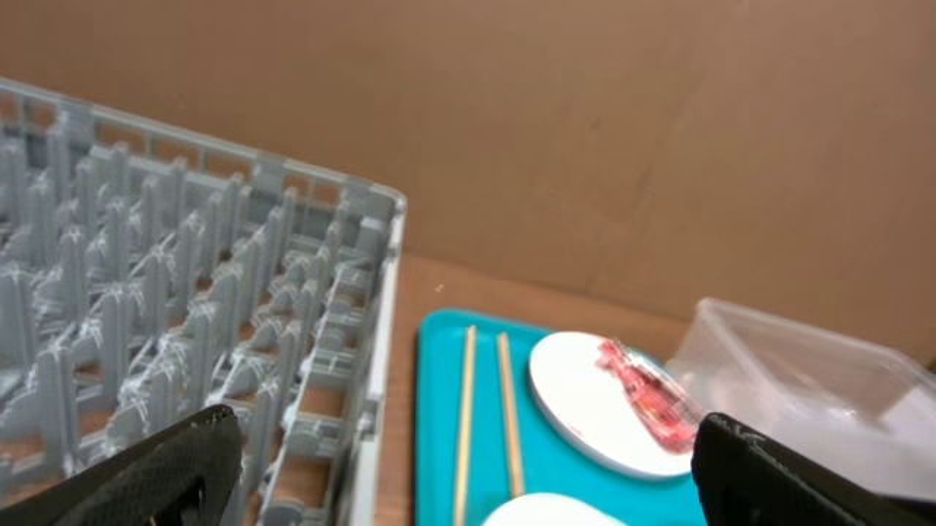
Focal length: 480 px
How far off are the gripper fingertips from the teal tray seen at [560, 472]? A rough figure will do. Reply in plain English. The gap is 33 cm.
